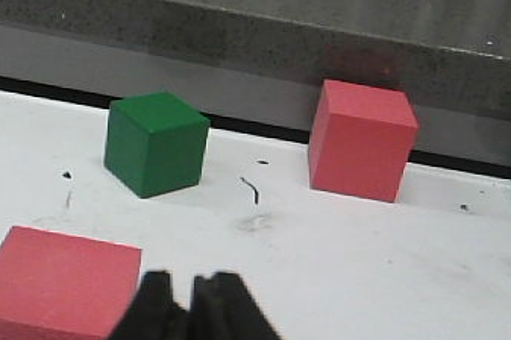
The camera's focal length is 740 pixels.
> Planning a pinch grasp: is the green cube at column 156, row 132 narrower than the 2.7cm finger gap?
No.
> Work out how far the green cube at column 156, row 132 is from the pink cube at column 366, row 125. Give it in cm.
14.2cm.
